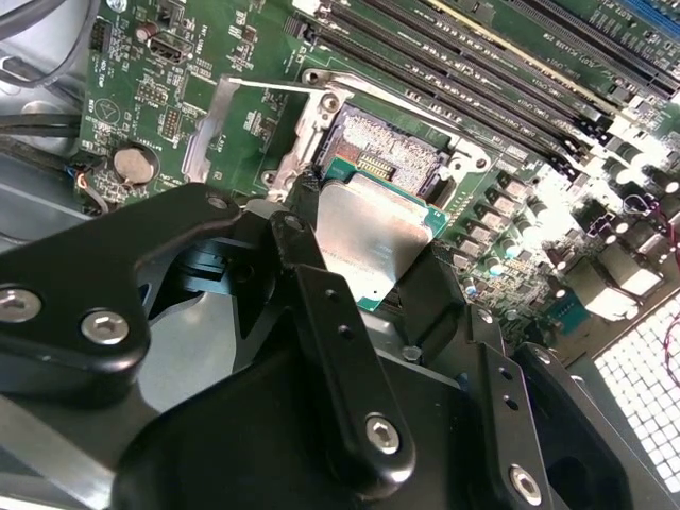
viewer distance to the spot at column 542, row 124:
7.9 inches
nearer to lens (the spot at column 223, row 60 / the spot at column 134, row 177):
the spot at column 223, row 60
the spot at column 32, row 267 camera distance:
2.6 inches
the spot at column 239, row 67 vs the spot at column 227, row 285 depth delta:
3.0 inches
direct distance the spot at column 542, row 124–the spot at column 223, row 60:
6.0 inches
the spot at column 111, row 157 depth:
8.6 inches
